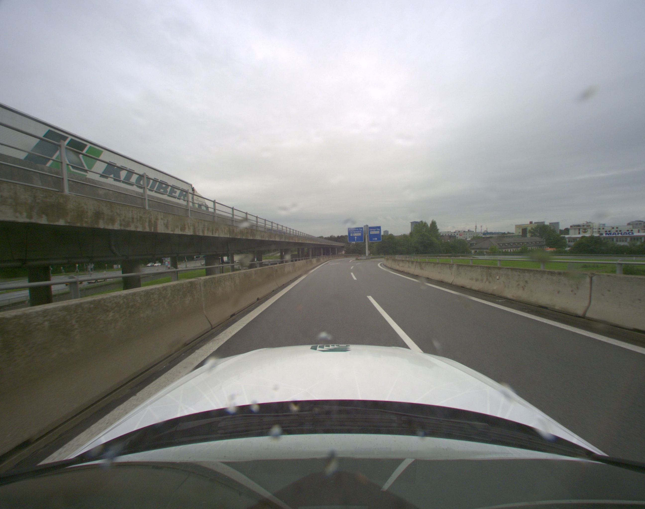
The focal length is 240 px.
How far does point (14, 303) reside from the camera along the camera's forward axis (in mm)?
42511

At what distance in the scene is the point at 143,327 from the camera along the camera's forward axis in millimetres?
3261

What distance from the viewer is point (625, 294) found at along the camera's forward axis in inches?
187

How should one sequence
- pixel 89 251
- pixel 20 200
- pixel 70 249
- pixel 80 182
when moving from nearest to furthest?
pixel 20 200
pixel 80 182
pixel 70 249
pixel 89 251

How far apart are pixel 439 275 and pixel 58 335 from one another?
45.8ft

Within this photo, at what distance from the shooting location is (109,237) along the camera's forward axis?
9848 millimetres

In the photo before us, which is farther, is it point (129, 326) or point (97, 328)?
point (129, 326)

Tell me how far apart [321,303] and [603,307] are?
21.5 feet

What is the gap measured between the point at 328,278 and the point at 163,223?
32.1 ft

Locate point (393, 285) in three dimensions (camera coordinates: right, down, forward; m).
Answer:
(3.26, 1.55, 11.85)

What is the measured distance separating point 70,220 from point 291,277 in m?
9.76

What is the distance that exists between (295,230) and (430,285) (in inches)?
1073

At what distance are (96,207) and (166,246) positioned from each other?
8.28 metres

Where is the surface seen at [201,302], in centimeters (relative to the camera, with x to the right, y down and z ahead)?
(-247, 96, 473)

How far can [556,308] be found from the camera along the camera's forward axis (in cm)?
605

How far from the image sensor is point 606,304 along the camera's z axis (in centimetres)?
509

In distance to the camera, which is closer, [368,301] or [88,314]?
[368,301]

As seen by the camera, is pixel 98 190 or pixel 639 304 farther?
pixel 98 190

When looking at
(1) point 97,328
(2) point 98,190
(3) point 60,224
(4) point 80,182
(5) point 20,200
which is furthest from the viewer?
(2) point 98,190

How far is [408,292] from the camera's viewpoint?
952 centimetres

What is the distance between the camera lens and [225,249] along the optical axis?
20896 mm

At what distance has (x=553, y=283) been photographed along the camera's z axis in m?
6.35

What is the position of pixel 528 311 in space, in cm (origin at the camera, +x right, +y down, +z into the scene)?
(545, 155, 653)
